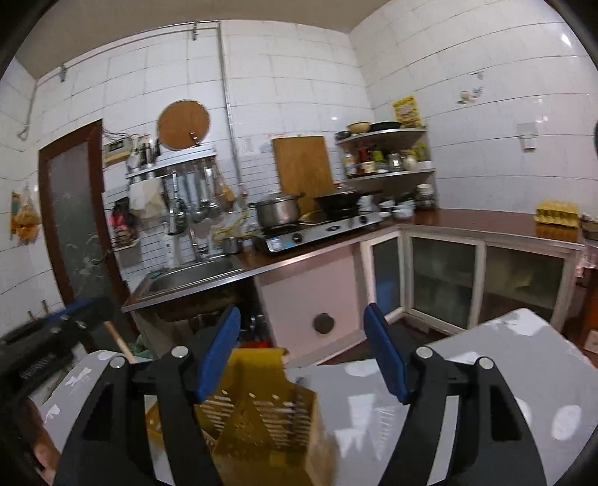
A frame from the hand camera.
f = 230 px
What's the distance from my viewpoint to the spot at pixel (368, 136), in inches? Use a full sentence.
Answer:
Along the camera's viewing axis, the spot at pixel (368, 136) is 60.9 inches out.
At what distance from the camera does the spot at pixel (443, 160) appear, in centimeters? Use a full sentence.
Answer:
The distance from the camera to the spot at pixel (443, 160) is 141.2 centimeters.
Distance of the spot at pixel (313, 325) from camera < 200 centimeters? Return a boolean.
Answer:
True
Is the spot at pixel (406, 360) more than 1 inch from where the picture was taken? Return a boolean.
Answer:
True
